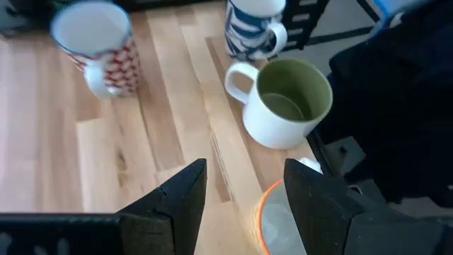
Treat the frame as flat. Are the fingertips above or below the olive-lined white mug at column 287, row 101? The fingertips appear below the olive-lined white mug at column 287, row 101 in the frame.
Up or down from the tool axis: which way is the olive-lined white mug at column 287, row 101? It's down in the gripper's frame.
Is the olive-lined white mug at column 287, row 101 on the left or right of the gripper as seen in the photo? Right.
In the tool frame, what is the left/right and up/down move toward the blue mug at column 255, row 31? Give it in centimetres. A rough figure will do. The gripper should go 3 centimetres to the right and 8 centimetres up.
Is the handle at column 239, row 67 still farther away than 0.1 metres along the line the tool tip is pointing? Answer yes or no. Yes.
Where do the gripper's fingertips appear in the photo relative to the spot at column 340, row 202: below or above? The gripper's fingertips appear above the spot at column 340, row 202 in the photo.
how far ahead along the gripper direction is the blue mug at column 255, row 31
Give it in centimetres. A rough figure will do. 25 centimetres.
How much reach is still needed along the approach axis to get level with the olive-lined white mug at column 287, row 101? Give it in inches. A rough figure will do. 10 inches.
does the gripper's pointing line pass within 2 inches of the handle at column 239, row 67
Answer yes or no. Yes.
